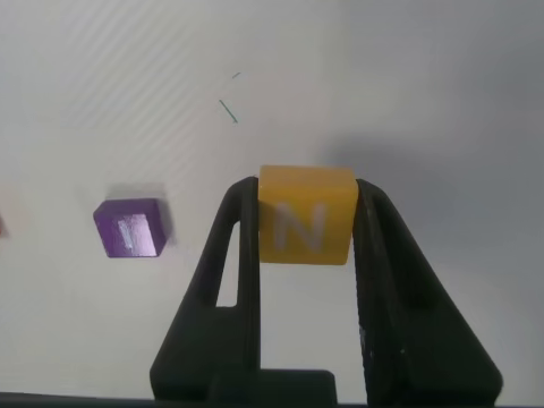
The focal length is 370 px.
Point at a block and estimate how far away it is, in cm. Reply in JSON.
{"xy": [306, 194], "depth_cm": 11.1}
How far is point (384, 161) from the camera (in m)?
0.18
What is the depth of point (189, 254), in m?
0.22
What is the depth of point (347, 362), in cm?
25.9
